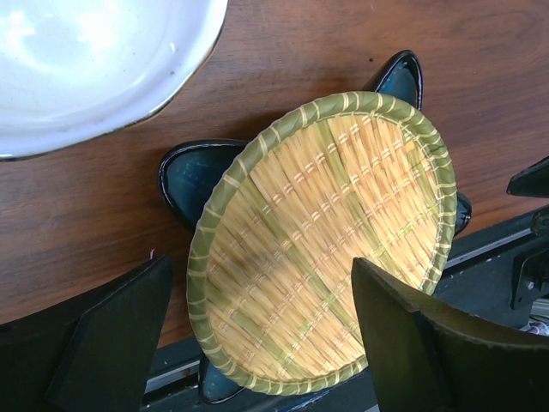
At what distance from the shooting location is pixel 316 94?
203 mm

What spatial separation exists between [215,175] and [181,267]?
7.3cm

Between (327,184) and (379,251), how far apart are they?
6.6cm

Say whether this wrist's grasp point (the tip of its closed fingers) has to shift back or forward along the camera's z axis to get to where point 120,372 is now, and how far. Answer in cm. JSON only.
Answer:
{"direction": "back", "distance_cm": 5.1}

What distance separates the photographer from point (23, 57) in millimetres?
133

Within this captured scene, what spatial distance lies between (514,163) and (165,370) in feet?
1.145

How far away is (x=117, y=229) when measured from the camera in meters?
0.174

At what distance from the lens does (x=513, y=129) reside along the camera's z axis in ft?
0.988

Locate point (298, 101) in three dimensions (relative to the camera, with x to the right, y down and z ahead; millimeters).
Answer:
(11, -64, 199)

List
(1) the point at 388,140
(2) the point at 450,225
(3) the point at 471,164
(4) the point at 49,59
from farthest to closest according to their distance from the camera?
(3) the point at 471,164, (2) the point at 450,225, (1) the point at 388,140, (4) the point at 49,59

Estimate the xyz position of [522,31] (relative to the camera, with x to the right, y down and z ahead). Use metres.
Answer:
(0.196, -0.143, 0.268)

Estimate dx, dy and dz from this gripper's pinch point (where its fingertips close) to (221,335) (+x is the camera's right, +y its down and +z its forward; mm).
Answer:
(-21, 38, 17)

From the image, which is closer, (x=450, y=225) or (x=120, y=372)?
(x=120, y=372)

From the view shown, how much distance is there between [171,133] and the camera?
0.565 feet

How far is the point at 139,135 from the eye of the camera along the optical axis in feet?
0.544

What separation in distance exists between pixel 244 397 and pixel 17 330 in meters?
0.210

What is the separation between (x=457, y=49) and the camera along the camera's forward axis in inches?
9.55

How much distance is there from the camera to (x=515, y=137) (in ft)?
1.004

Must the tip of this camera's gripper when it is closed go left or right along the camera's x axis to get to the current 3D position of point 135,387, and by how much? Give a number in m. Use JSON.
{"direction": "left", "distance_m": 0.039}

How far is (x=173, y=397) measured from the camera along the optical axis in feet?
0.716

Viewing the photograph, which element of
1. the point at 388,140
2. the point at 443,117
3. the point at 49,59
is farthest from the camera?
the point at 443,117

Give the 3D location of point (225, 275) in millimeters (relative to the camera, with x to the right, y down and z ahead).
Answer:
(-26, 32, 158)

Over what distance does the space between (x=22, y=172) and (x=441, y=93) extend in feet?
0.872

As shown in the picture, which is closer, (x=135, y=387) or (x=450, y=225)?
(x=135, y=387)

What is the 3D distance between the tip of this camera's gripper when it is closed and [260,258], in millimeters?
22

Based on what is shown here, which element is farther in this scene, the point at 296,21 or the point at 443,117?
the point at 443,117
